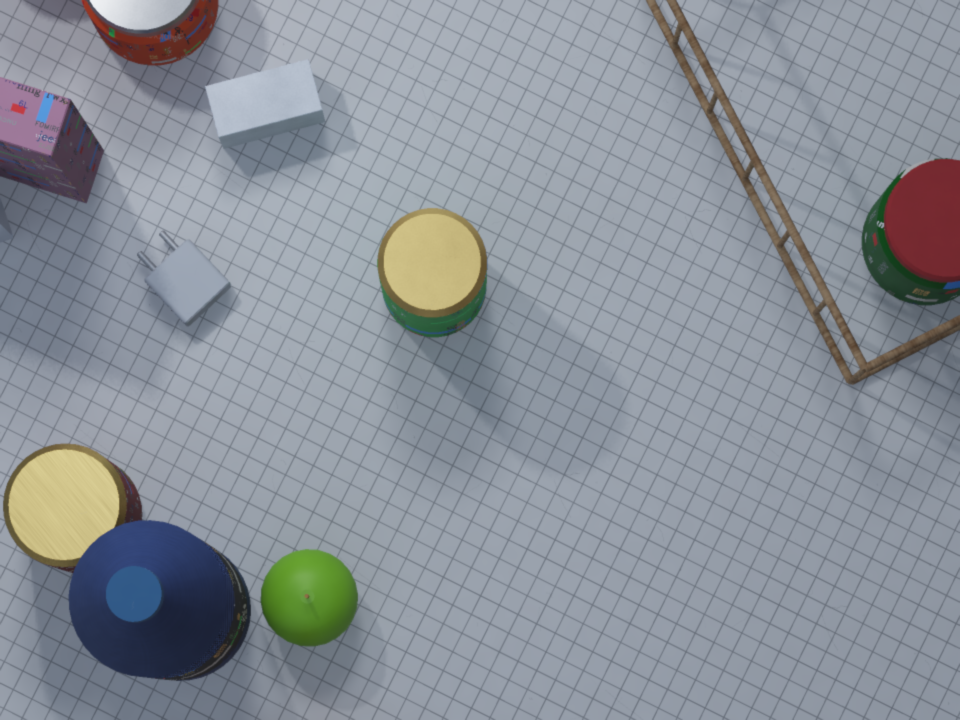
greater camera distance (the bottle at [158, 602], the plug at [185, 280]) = the plug
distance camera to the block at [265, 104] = 2.19 m
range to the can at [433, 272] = 2.11 m
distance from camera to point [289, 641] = 2.17 m
